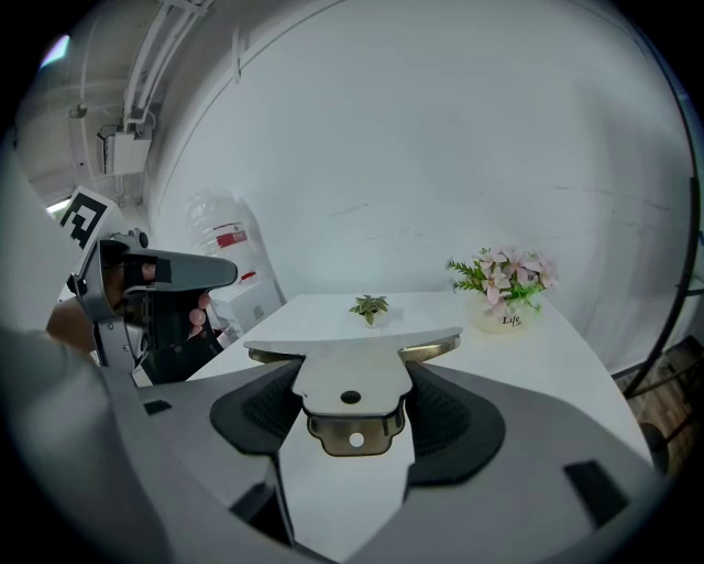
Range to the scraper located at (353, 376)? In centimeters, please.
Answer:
7.8cm.
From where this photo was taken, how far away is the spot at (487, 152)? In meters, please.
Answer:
0.336m.
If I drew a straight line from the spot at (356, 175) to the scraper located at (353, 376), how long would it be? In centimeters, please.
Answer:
60.2cm.
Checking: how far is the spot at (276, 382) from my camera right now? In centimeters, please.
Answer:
6.8cm.
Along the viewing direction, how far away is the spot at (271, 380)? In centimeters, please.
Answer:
6.6cm.
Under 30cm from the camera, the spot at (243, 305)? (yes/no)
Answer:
No.
